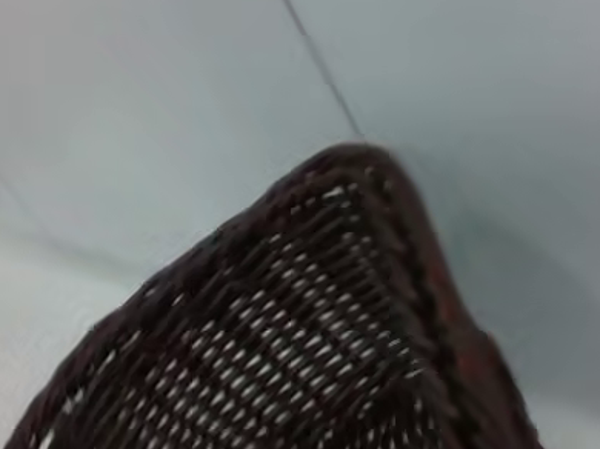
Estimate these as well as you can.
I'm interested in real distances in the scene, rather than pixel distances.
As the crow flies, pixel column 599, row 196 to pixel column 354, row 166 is ten centimetres.
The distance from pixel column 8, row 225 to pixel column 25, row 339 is fifteen centimetres.
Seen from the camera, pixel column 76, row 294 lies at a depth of sixty-three centimetres.
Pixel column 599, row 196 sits thirty centimetres from the camera.
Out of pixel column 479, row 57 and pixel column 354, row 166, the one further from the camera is pixel column 354, row 166.
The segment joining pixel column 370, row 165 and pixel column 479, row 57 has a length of eight centimetres.
